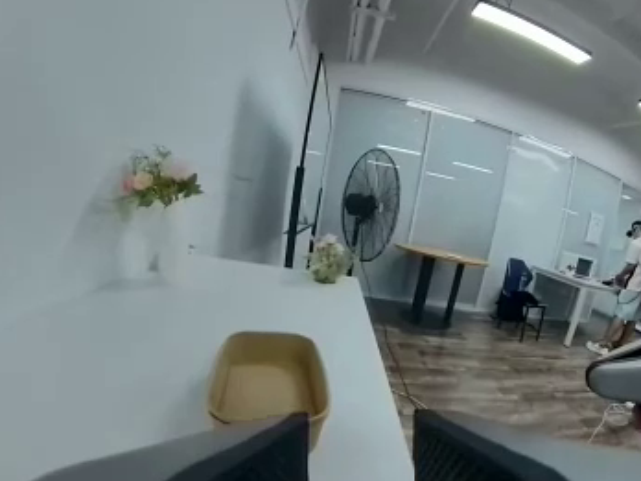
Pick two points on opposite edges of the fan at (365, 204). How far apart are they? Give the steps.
Actual span ~ 39.0 cm
Edges: (343, 204), (398, 204)
Span in pixels = 398 - 343 = 55 px
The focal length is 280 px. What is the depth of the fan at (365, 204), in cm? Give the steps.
Distance = focal length * actual span / span in pixels = 280 * 39.0 / 55 = 198.5 cm
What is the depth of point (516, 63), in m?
2.83
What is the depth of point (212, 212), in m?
1.00
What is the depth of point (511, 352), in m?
2.38
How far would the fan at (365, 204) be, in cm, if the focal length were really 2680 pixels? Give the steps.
Distance = focal length * actual span / span in pixels = 2680 * 39.0 / 55 = 1900.4 cm
